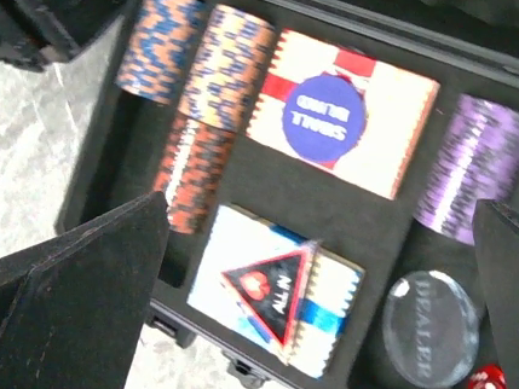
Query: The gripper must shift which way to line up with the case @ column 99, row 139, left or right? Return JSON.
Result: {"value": "left"}
